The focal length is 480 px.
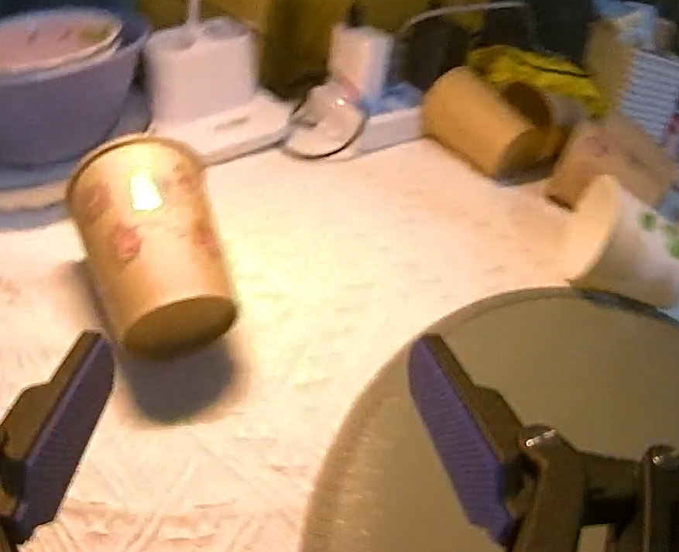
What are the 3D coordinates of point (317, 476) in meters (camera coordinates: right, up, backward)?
(-0.006, -0.084, -0.186)

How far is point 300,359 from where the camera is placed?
227 mm

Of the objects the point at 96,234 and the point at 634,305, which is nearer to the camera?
the point at 96,234

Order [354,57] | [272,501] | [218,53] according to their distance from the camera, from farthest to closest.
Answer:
[354,57] → [218,53] → [272,501]

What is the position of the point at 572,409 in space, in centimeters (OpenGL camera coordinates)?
(12.5, -7.3, -22.5)

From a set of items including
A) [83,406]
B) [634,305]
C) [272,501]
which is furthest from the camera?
[634,305]

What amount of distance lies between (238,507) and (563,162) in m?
0.311

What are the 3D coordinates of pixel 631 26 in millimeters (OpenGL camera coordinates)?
(328, 247, -387)

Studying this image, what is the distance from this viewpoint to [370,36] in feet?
1.113

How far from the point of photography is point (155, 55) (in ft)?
0.973

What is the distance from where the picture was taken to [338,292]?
262 millimetres

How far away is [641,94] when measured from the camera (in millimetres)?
412

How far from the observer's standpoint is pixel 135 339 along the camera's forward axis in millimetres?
180

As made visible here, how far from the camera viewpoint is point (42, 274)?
226 mm

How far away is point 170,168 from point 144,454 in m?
0.127

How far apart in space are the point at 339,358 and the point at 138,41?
22.5cm

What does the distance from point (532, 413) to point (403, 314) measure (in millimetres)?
89

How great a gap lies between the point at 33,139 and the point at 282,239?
17.1 centimetres

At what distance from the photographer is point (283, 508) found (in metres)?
0.174

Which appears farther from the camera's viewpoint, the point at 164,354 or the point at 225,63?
the point at 225,63

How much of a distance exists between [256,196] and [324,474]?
0.191 meters

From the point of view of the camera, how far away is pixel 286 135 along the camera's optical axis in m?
0.368

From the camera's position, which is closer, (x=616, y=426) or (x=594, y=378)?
(x=616, y=426)
